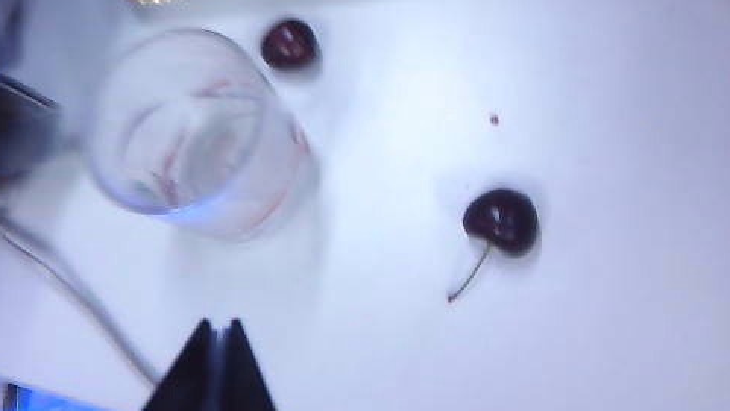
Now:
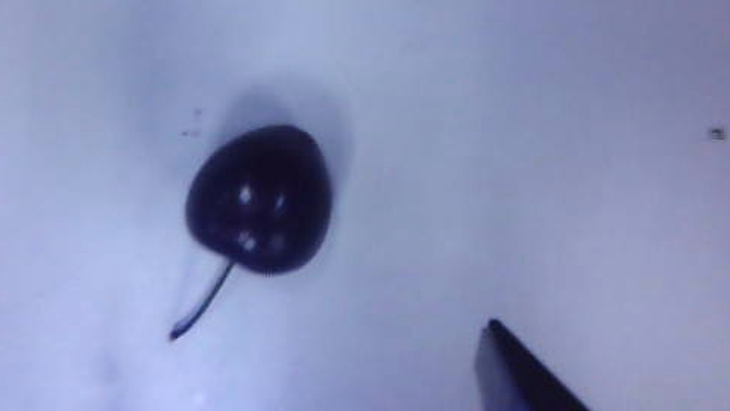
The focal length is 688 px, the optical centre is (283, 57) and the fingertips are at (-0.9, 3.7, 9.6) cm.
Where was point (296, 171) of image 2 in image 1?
[519, 205]
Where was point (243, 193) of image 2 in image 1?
[493, 211]
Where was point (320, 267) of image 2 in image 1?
[532, 262]
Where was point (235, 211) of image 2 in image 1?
[490, 219]
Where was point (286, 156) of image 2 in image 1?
[513, 199]
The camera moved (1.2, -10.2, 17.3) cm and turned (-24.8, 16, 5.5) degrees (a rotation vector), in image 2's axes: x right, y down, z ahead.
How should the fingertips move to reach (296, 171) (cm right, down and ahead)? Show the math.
Same point in image 1: (519, 205)
Lens distortion: small
Corrected for the turn = (519, 205) rotated by (24.8, -16, -5.5) degrees = (315, -112)
Disparity in y = -112 − 171 = -283 px
Pixels from centre = -112 − 57 = -169 px
Depth = (focal length × move down − pixels from centre × move ahead) / disparity = (688 × (-10.2) − (-169) × 17.3) / (-283) = (-7017.6 − (-2923.7)) / (-283) = -4093.9 / (-283) = 14.5 cm
Right of the camera = (x − centre x) × depth / focal length = (296 − 283) × 14.5 / 688 = 0.3 cm
Down from the camera = (y − centre y) × depth / focal length = (171 − 57) × 14.5 / 688 = 2.4 cm
From the fingertips = (right, down, depth) − fingertips = (0.3, 2.4, 14.5) − (-0.9, 3.7, 9.6) = (1.2, -1.3, 4.9) cm
Between the fingers? no
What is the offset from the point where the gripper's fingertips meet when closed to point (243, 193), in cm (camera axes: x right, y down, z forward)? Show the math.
Same point in image 1: (493, 211)
Lens distortion: small
Corrected for the turn = (493, 211) rotated by (24.8, -16, -5.5) degrees = (291, -104)
Disparity in y = -104 − 193 = -297 px
Pixels from centre = -104 − 57 = -161 px
Depth = (focal length × move down − pixels from centre × move ahead) / disparity = (688 × (-10.2) − (-161) × 17.3) / (-297) = (-7017.6 − (-2785.3)) / (-297) = -4232.3 / (-297) = 14.3 cm
Right of the camera = (x − centre x) × depth / focal length = (243 − 283) × 14.3 / 688 = -0.8 cm
Down from the camera = (y − centre y) × depth / focal length = (193 − 57) × 14.3 / 688 = 2.8 cm
From the fingertips = (right, down, depth) − fingertips = (-0.8, 2.8, 14.3) − (-0.9, 3.7, 9.6) = (0.1, -0.9, 4.7) cm
Between the fingers? no
